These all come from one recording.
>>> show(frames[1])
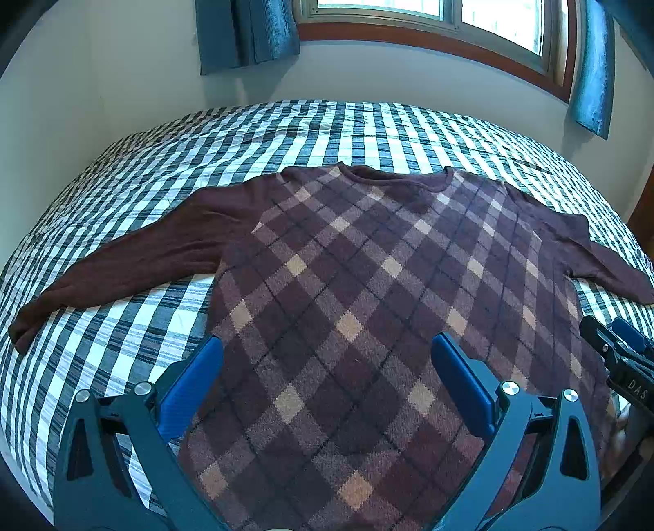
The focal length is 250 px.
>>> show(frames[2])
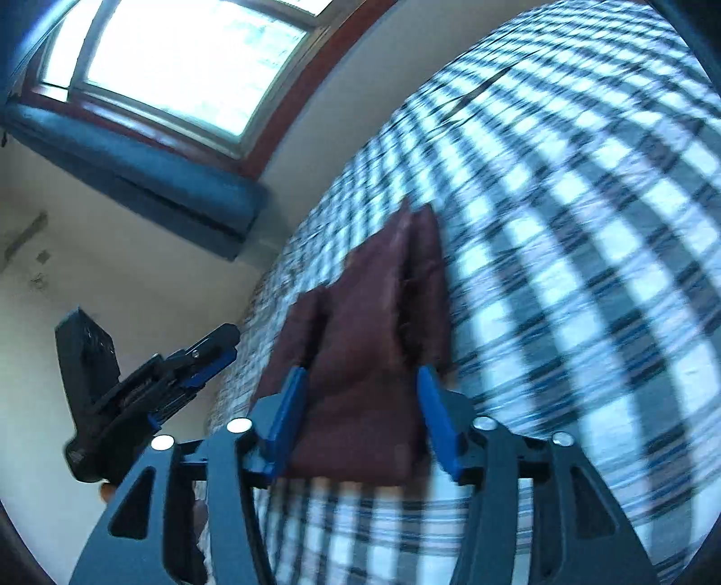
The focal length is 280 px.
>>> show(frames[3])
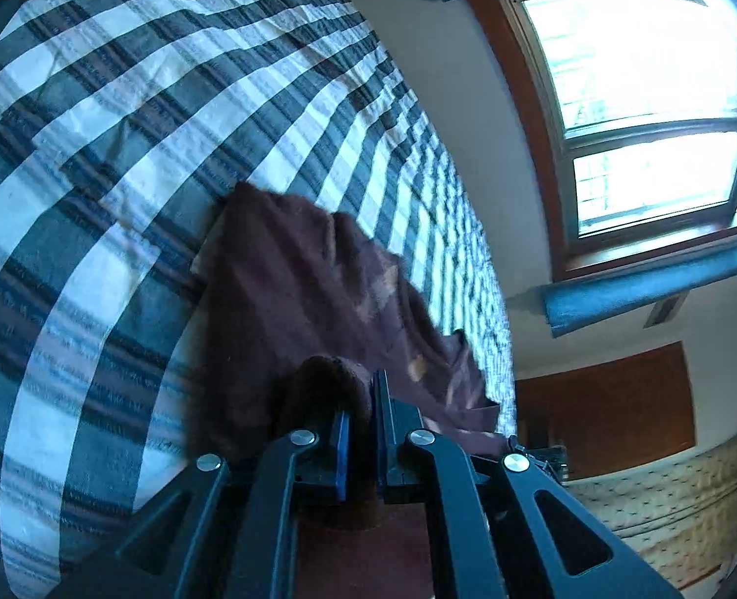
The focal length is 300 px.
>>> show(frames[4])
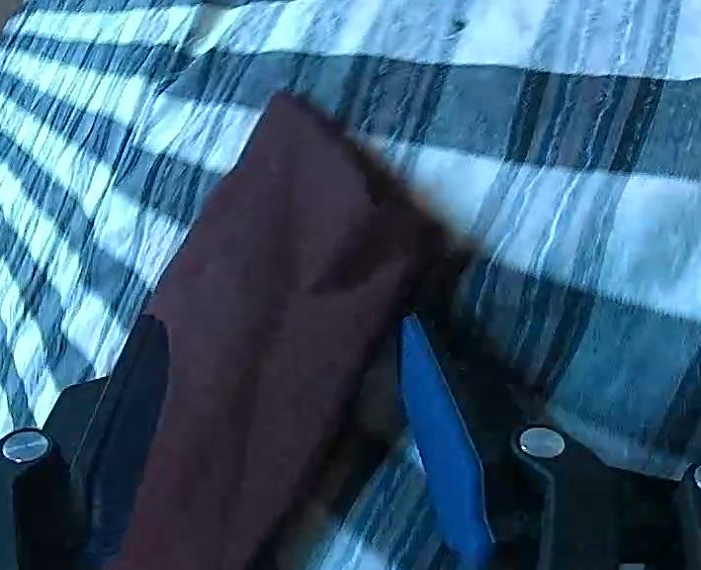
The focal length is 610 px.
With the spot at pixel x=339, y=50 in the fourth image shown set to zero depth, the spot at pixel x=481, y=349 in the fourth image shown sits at -56mm.
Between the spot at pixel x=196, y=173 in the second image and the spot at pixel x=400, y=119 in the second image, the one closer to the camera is the spot at pixel x=400, y=119 in the second image.
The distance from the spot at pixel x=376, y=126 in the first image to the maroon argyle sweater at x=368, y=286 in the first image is 405mm.
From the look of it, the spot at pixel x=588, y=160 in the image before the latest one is 821mm from the camera.
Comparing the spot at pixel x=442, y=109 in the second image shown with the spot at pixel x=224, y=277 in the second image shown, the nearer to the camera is the spot at pixel x=442, y=109 in the second image shown.
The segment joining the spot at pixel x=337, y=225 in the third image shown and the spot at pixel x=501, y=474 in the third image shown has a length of 155mm.
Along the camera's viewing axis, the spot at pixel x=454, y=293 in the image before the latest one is 400mm out.
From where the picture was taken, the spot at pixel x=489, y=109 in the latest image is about 134mm away.
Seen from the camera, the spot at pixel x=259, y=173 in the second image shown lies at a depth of 811mm.
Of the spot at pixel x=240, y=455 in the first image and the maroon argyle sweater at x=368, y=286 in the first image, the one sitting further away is the maroon argyle sweater at x=368, y=286 in the first image.
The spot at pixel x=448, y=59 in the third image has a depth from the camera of 486mm.
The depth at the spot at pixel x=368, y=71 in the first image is 637mm.
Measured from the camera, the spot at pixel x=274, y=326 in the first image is 181mm away.
